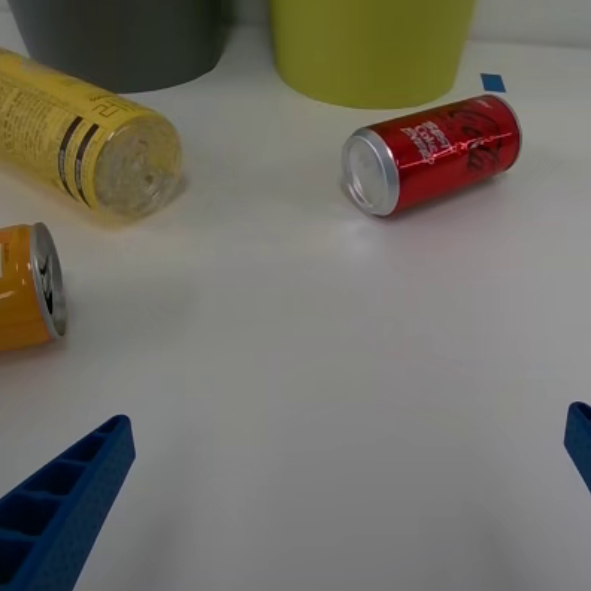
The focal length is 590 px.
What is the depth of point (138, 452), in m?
0.225
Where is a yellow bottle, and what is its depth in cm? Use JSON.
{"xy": [82, 144], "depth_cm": 29.5}
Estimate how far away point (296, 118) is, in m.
0.443
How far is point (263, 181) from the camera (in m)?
0.375
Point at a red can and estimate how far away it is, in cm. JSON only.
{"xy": [435, 152], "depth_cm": 33.3}
